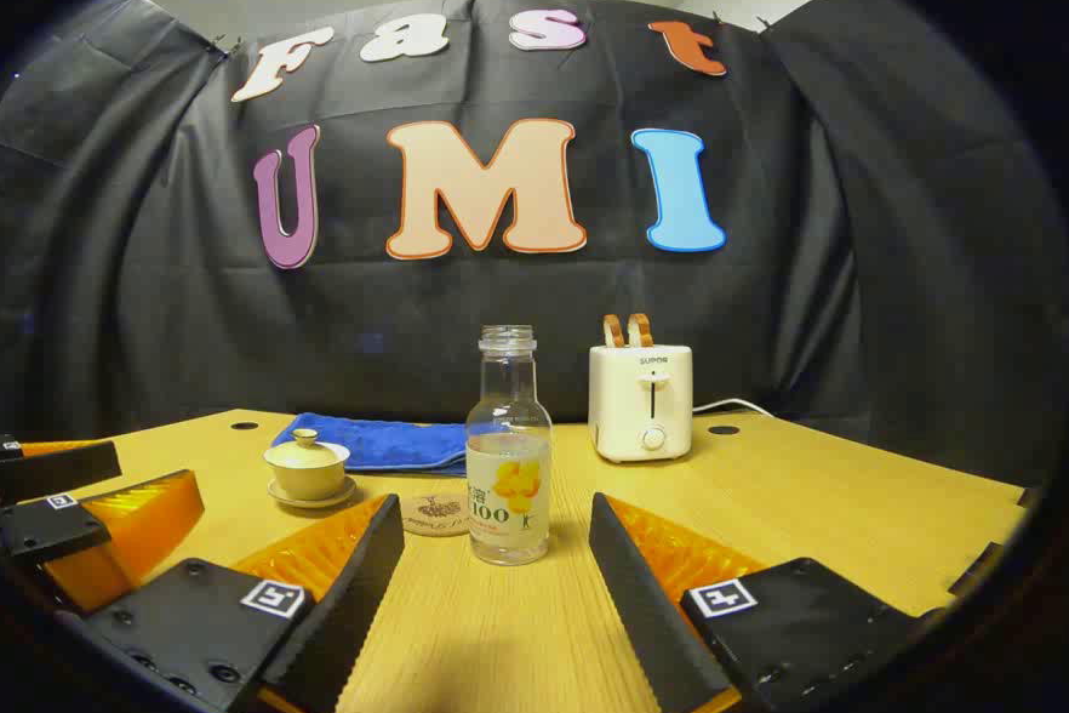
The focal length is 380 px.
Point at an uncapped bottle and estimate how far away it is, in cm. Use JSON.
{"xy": [510, 451], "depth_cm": 24.1}
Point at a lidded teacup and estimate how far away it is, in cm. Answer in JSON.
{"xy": [308, 471], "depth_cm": 30.1}
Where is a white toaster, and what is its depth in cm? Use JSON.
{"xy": [642, 400], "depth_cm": 45.1}
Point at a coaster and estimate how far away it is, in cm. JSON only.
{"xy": [434, 513], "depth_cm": 32.8}
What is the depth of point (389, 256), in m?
0.711
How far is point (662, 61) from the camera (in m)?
0.677
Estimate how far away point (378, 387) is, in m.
0.729
